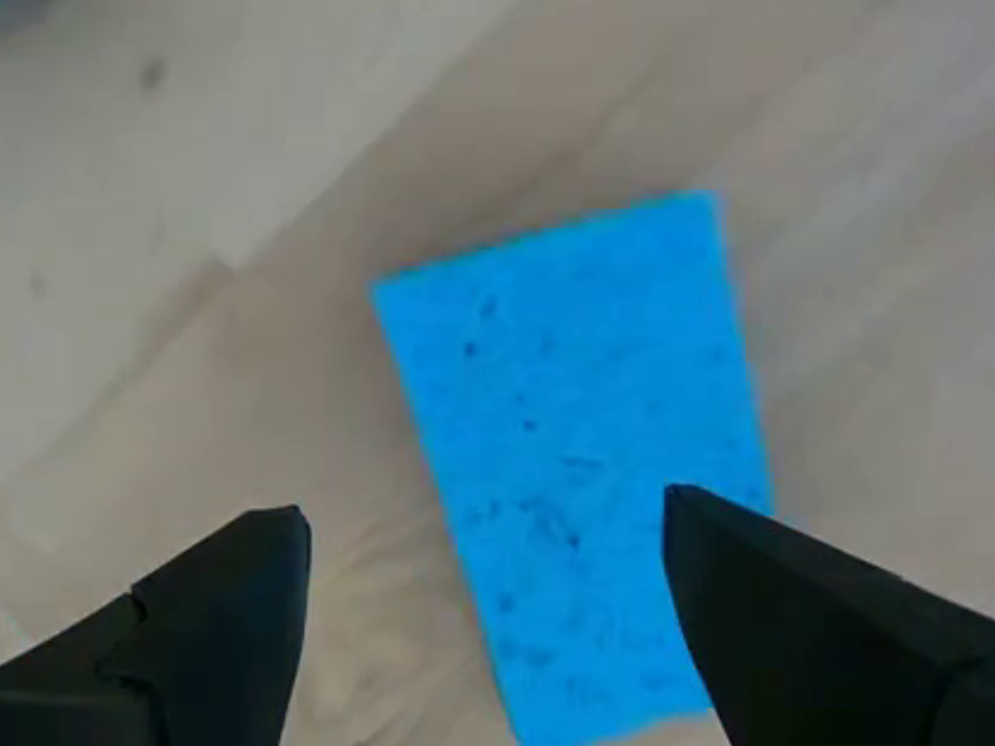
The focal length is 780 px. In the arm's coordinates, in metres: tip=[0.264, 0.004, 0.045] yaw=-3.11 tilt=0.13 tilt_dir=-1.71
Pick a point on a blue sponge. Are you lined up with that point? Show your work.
Blue sponge: pixel (562, 334)
Going straight down, the gripper lands at: (458, 442)
Offset right in the picture ≈ 0.019 m
Offset up in the picture ≈ 0.020 m
Picture right, in the arm's axes = (cos(yaw), sin(yaw)) = (cos(-3.11), sin(-3.11)) = (-1.000, -0.032)
Picture up, in the arm's axes = (-sin(yaw), cos(yaw)) = (0.032, -1.000)
Move = offset right · picture right + offset up · picture up = 0.019 · (-1.000, -0.032) + 0.020 · (0.032, -1.000) = (-0.018, -0.021) m
Goal = tip + move = (0.264, 0.004) + (-0.018, -0.021) = (0.246, -0.017) m
Distance to move = √((-0.018)² + (-0.021)²) = 0.028 m
Lined up (within 0.02 m)? 0.028 ≥ 0.02, so no
